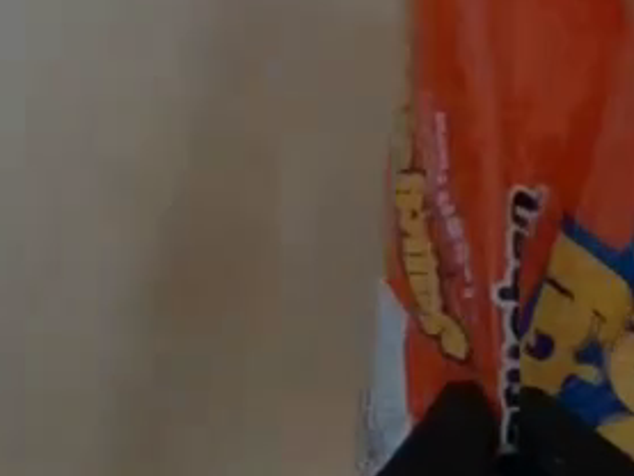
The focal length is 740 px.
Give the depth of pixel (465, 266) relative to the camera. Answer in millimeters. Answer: about 105 millimeters
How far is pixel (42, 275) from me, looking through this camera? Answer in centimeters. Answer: about 16.5 centimeters
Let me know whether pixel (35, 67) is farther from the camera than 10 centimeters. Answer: yes
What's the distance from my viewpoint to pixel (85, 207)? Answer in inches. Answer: about 6.6 inches
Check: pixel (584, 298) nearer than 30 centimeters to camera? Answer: yes
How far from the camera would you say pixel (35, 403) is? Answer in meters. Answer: about 0.162 meters
